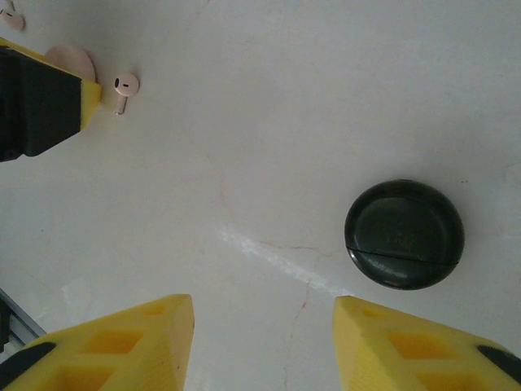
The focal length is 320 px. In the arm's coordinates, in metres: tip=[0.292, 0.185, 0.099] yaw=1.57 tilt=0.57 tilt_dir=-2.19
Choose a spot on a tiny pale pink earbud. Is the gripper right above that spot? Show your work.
Tiny pale pink earbud: at (125, 83)
Where the gripper would land: (338, 238)
Offset right in the image ≈ -0.143 m
Offset up in the image ≈ 0.090 m
Image right, in the arm's axes = (cos(yaw), sin(yaw)) = (cos(1.57), sin(1.57)) = (0.001, 1.000)
Image up, in the arm's axes = (-sin(yaw), cos(yaw)) = (-1.000, 0.001)
Move = offset right × image right + offset up × image up = -0.143 × (0.001, 1.000) + 0.090 × (-1.000, 0.001) = (-0.090, -0.143) m
New position = tip + move = (0.292, 0.185) + (-0.090, -0.143) = (0.202, 0.042) m
Length of the move = √((-0.090)² + (-0.143)²) = 0.169 m
Lined up (within 0.02 m)? 0.169 ≥ 0.02, so no
